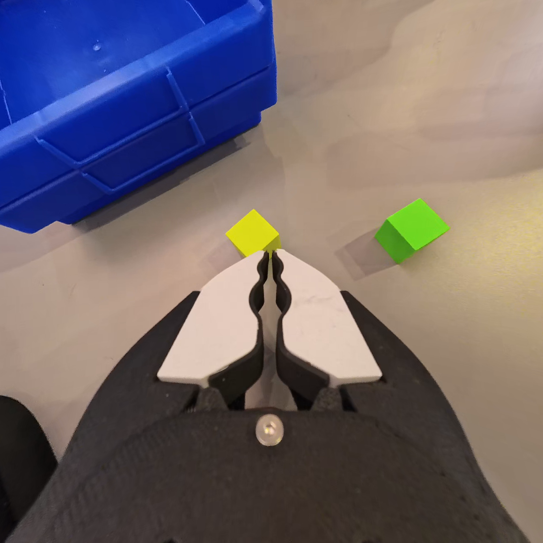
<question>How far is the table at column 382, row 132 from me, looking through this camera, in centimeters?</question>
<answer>Estimated at 18.4 cm.</answer>
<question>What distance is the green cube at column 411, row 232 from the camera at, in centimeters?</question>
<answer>Around 13.4 cm.</answer>
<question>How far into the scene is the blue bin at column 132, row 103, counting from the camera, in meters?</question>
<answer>Approximately 0.125 m.</answer>
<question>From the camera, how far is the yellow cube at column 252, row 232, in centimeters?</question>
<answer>Roughly 14.5 cm from the viewpoint.</answer>
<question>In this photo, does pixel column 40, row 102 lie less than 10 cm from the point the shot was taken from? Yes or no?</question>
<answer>no</answer>
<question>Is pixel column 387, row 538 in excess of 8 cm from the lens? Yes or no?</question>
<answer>no</answer>
